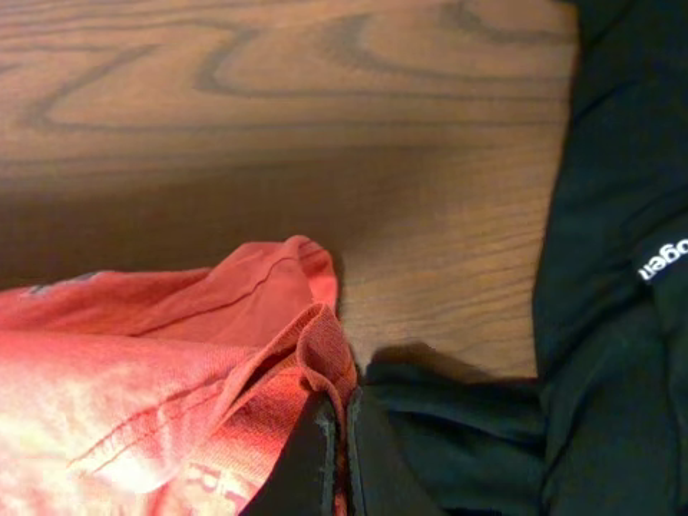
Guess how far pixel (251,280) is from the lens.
About 11.2 in

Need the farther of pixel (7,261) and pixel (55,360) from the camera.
Pixel (7,261)

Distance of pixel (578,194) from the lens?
About 10.2 in

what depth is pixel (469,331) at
About 10.9 in

